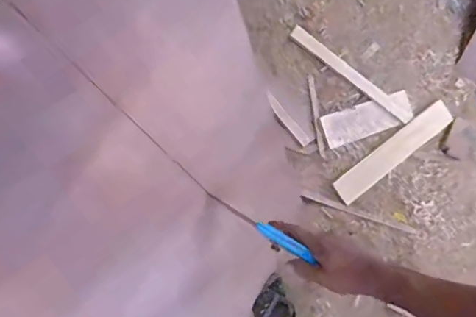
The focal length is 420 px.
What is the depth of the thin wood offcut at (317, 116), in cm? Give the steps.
Edge pixels: (310, 74), (322, 158)
True size ≈ 28.7 cm
Apparent size = √((322 − 310)² + (158 − 74)²) = 85 px
Distance = focal length × true size ÷ apparent size = 420 × 28.7 ÷ 85 = 141.8 cm
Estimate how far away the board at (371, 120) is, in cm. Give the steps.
Edge pixels: (324, 133), (410, 105)
True size ≈ 31.3 cm
Apparent size = √((410 − 324)² + (133 − 105)²) = 90 px
Distance = focal length × true size ÷ apparent size = 420 × 31.3 ÷ 90 = 146.1 cm
